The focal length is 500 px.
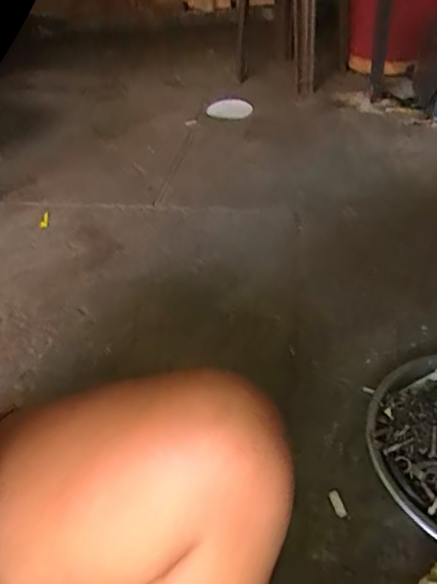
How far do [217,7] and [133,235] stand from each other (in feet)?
4.559

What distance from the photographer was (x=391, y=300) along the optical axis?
3.683 ft

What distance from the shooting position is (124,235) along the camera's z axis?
1165 mm

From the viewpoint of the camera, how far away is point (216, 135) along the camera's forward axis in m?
1.534

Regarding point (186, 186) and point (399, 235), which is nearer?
point (399, 235)

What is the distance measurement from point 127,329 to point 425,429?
0.534m

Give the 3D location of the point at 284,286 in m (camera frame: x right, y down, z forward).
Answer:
(0.156, -0.014, 1.173)

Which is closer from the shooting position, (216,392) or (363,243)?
(216,392)

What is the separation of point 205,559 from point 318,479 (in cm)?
40.7

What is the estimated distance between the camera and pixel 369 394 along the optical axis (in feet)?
2.619

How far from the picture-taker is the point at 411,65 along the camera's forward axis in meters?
1.423

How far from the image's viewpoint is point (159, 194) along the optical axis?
1272 mm

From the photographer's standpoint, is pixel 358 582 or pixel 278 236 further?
pixel 278 236

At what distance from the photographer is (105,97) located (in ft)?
6.347

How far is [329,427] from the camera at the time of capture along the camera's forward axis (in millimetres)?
772

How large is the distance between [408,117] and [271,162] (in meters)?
0.389

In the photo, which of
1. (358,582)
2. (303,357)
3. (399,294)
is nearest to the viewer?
(358,582)

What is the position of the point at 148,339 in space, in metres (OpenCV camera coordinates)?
(-0.128, 0.086, 0.908)

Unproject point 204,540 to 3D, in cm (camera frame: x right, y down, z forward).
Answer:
(-0.9, 15.9, 32.0)

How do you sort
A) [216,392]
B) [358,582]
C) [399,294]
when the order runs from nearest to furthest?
[216,392] < [358,582] < [399,294]

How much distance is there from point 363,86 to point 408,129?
27.9 cm

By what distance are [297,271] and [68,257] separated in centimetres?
53.6

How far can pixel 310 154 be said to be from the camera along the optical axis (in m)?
1.296
